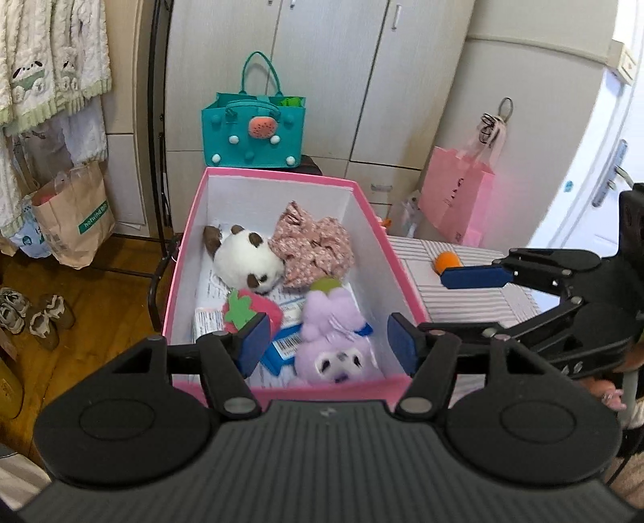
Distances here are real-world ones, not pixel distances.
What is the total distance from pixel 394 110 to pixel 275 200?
85.2cm

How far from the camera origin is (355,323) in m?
0.278

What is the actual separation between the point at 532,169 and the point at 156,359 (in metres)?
0.891

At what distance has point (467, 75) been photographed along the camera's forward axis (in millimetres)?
938

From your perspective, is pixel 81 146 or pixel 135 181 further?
pixel 135 181

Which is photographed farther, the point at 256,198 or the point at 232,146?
the point at 232,146

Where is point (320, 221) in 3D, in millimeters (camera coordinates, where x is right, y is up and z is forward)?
(-6, 35, 390)

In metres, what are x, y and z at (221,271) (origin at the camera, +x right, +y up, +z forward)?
(-0.118, -0.026, 0.327)

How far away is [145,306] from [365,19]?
1.310 metres

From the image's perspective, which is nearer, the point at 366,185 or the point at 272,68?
the point at 272,68

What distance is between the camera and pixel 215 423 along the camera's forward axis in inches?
2.04

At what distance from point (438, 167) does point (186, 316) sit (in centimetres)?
97.0

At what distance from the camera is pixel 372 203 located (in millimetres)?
1304

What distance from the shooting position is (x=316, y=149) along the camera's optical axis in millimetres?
1083

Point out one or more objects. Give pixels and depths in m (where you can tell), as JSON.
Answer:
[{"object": "striped table", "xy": [475, 298], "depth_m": 0.445}, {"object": "white-and-brown plush", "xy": [246, 262], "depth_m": 0.312}, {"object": "floral cloth", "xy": [314, 250], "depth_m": 0.349}, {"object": "red strawberry plush", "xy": [252, 310]}, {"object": "purple plush", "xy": [334, 342], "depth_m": 0.265}, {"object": "pink bag", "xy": [459, 205], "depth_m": 0.881}]

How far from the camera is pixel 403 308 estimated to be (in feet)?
0.883

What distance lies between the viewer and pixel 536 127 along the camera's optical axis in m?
0.638

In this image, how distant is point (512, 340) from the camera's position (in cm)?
8.9
